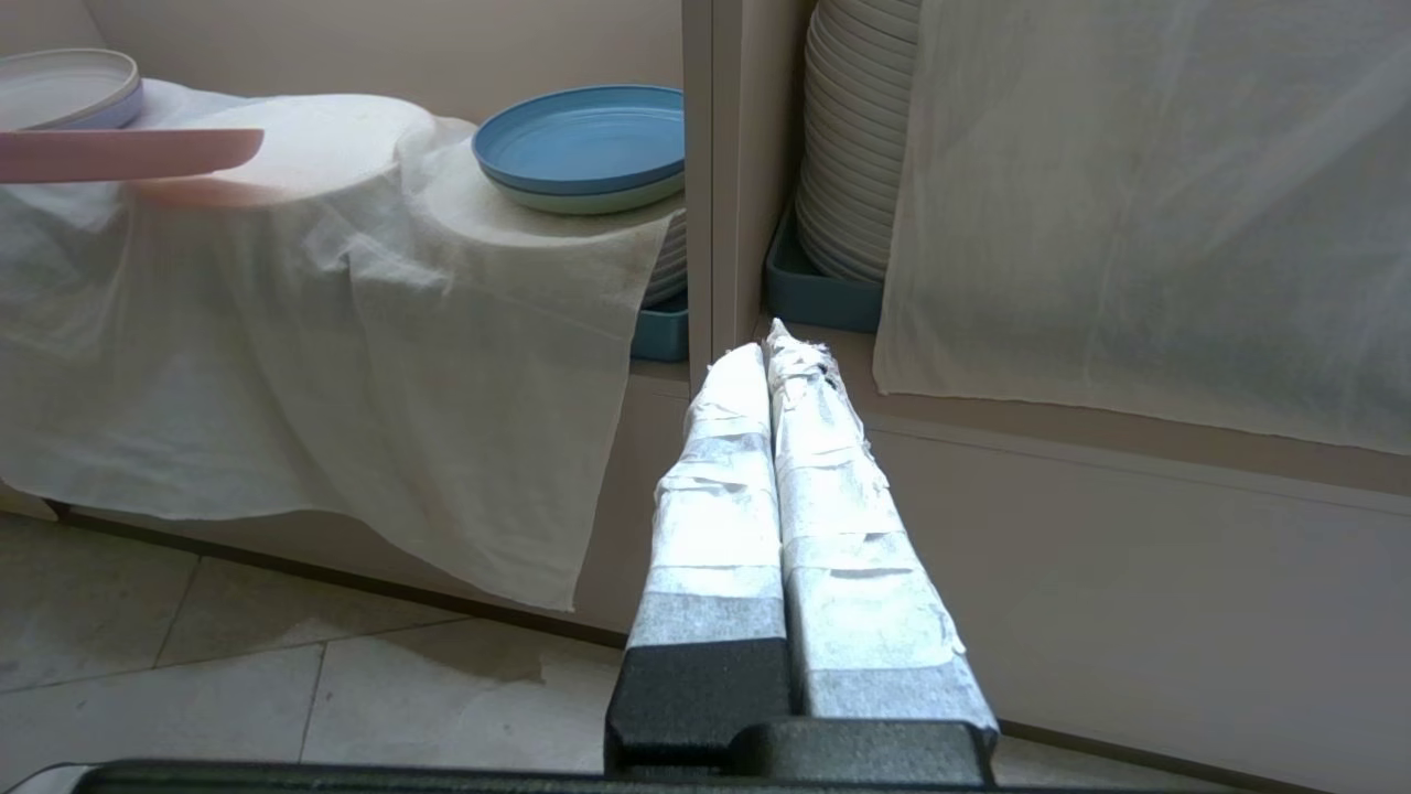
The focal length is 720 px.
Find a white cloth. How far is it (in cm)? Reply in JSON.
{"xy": [315, 334], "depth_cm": 53.3}
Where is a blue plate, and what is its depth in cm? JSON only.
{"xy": [585, 141], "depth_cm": 57.8}
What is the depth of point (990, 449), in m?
0.458
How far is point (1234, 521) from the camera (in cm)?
44.4
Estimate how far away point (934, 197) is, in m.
0.440
